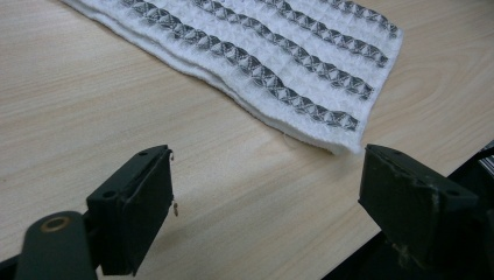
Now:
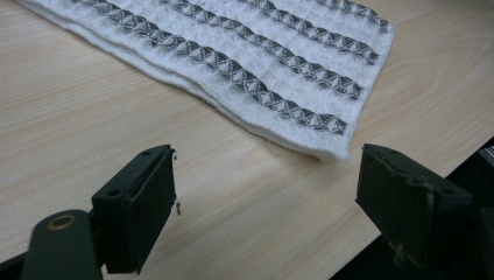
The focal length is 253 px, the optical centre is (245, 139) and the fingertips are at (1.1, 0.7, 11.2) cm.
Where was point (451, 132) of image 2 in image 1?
[454, 134]
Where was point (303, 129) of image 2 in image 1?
[317, 124]
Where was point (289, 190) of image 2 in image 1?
[303, 181]
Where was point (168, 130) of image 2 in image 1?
[189, 119]
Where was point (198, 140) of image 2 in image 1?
[218, 130]
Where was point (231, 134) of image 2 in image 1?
[249, 126]
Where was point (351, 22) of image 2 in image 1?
[363, 26]
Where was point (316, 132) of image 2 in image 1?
[329, 127]
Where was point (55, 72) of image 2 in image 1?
[82, 59]
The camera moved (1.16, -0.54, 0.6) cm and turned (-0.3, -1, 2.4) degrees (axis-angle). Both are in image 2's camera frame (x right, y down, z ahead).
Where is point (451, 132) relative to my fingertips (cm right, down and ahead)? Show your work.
In image 1: (454, 134)
Lens distortion: small
Without the rotation = (454, 134) rotated by (0.3, 1, -2.4) degrees = (461, 124)
Disparity in x = 461 - 451 = 10 px
Pixels from centre = 461 - 245 = 216 px
Depth = (focal length * move right - pixels from centre * move ahead) / disparity = (253 * 1.16 - 216 * 0.6) / 10 = (293.48 - 129.6) / 10 = 163.88 / 10 = 16.4 cm
Right of the camera = (x - centre x) * depth / focal length = (451 - 245) * 16.4 / 253 = 13.4 cm
Down from the camera = (y - centre y) * depth / focal length = (132 - 139) * 16.4 / 253 = -0.5 cm
From the fingertips = (right, down, depth) - fingertips = (13.4, -0.5, 16.4) - (1.1, 0.7, 11.2) = (12.3, -1.2, 5.2) cm
If I closed now, would that point be between the fingertips? no
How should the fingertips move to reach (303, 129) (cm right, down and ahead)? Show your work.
In image 1: (317, 124)
Lens distortion: small
Without the rotation = (317, 124) rotated by (0.3, 1, -2.4) degrees = (321, 119)
Disparity in x = 321 - 303 = 18 px
Pixels from centre = 321 - 245 = 76 px
Depth = (focal length * move right - pixels from centre * move ahead) / disparity = (253 * 1.16 - 76 * 0.6) / 18 = (293.48 - 45.6) / 18 = 247.88 / 18 = 13.8 cm
Right of the camera = (x - centre x) * depth / focal length = (303 - 245) * 13.8 / 253 = 3.2 cm
Down from the camera = (y - centre y) * depth / focal length = (129 - 139) * 13.8 / 253 = -0.5 cm
From the fingertips = (right, down, depth) - fingertips = (3.2, -0.5, 13.8) - (1.1, 0.7, 11.2) = (2.1, -1.2, 2.6) cm
If I closed now, would that point be between the fingertips? no
